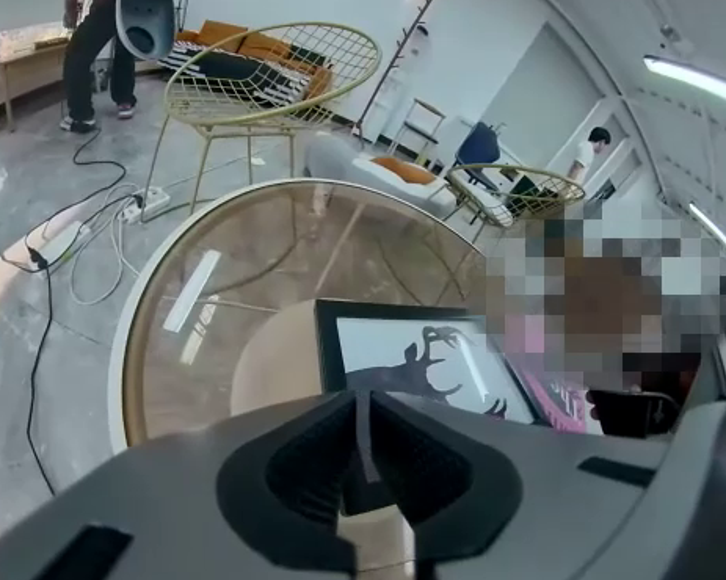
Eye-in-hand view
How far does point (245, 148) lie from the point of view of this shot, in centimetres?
120.5 cm
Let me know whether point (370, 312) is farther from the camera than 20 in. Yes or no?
no
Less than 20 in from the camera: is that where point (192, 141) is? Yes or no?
no
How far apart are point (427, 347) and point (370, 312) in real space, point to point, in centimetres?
6.1 cm
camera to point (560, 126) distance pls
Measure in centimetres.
231.1 cm
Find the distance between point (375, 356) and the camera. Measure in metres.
0.188 m
